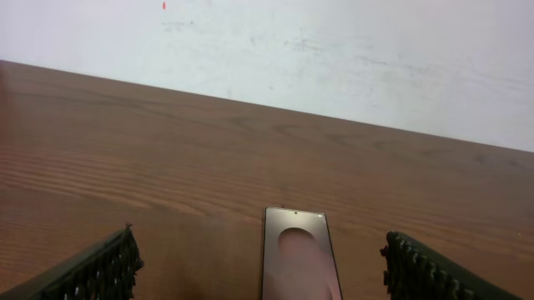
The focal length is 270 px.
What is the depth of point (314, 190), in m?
0.39
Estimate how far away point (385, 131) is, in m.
0.62
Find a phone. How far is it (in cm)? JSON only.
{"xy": [299, 277], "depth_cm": 27.0}
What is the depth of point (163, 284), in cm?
24.0
